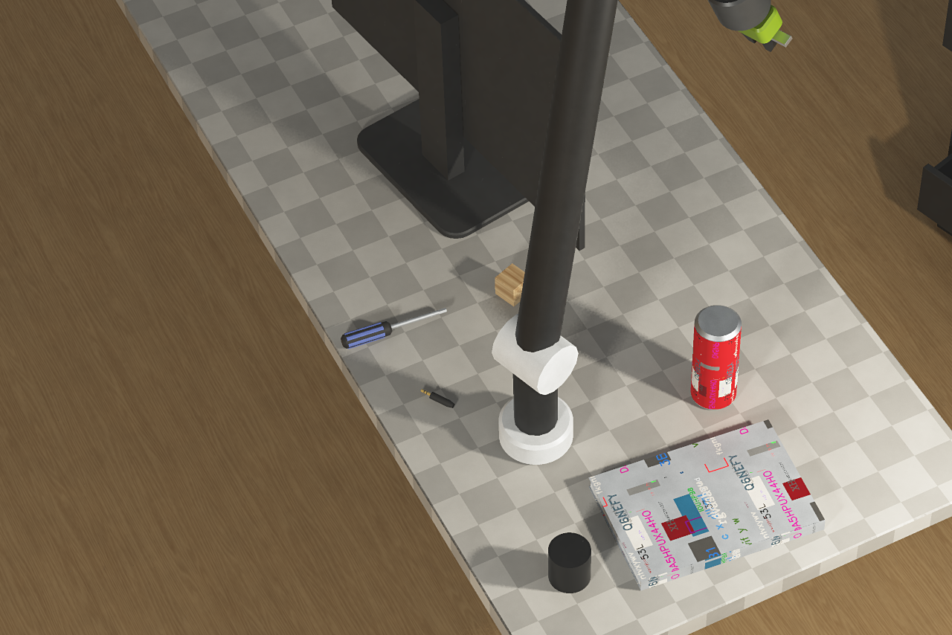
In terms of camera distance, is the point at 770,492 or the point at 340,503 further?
the point at 340,503

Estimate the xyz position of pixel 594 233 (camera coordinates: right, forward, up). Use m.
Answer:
(0.145, 3.453, 0.103)

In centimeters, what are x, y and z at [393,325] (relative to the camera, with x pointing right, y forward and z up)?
(-9.8, 335.3, -0.9)

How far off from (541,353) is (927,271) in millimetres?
1551

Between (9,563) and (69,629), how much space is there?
0.507ft

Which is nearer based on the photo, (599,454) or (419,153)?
(599,454)

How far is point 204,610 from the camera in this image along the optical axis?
412.9cm

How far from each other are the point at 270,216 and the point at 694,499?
0.671 metres

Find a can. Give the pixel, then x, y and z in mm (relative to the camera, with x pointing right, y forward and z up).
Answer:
(715, 357), at (271, 3196, -45)

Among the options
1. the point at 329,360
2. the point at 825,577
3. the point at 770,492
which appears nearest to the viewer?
the point at 770,492

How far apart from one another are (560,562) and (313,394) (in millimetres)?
1344

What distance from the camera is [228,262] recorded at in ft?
14.941

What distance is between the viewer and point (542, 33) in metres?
3.141

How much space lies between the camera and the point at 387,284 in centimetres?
341.0

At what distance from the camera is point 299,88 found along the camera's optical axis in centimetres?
362.1

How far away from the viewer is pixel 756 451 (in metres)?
3.215

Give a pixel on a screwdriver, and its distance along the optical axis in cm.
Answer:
(378, 330), 334.3 cm

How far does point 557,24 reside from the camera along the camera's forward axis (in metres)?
3.684

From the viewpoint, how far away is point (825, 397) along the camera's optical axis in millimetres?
3284
